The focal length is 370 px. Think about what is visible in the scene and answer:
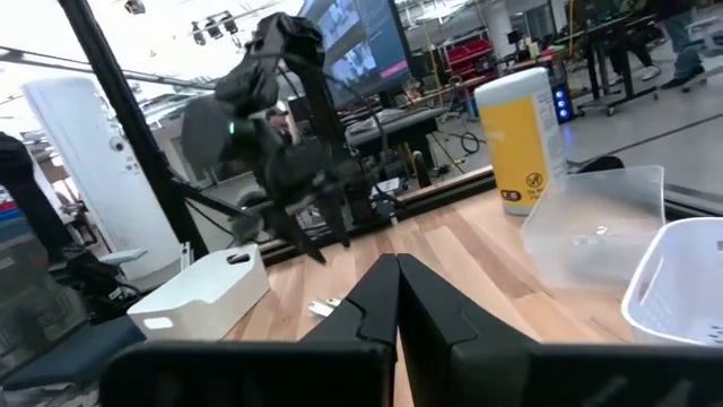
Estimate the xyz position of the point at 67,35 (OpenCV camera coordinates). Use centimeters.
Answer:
(-283.4, -163.5, 348.7)

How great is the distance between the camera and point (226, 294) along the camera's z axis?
0.569 m

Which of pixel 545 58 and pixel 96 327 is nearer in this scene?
pixel 96 327

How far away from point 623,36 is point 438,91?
7.579 feet

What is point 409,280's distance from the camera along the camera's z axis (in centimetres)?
8.5

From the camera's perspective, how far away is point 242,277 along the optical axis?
0.608 meters

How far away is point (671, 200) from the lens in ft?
1.539

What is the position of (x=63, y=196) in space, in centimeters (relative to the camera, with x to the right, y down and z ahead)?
(-343.4, -10.9, 417.5)

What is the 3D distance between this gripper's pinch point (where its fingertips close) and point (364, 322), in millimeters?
46

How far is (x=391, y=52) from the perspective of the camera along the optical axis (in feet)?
3.455

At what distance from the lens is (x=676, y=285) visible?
0.284 metres

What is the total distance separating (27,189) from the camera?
2.474 ft

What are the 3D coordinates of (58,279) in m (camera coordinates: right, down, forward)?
(-0.640, 0.156, 0.763)

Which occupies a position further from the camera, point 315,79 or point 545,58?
point 545,58

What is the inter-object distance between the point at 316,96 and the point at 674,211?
22.71 inches

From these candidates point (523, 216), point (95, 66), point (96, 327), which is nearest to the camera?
point (523, 216)

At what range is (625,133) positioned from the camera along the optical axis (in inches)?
142.54

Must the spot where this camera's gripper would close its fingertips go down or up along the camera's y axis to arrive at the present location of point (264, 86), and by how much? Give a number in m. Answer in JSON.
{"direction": "up", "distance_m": 0.171}

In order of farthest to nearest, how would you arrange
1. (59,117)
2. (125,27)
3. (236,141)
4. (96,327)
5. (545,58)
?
(545,58)
(125,27)
(59,117)
(96,327)
(236,141)

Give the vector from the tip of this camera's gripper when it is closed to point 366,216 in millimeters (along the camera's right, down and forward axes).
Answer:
(0, 5, 669)

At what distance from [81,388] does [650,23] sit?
603.4 centimetres

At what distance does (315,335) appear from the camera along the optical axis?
0.197 feet

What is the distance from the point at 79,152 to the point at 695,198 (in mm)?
4935

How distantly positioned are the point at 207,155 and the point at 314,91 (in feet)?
1.120

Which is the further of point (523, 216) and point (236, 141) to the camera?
point (523, 216)

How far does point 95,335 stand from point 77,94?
337.4cm

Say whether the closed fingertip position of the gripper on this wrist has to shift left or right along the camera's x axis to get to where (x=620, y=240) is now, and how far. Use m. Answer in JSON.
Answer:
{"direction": "right", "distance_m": 0.231}
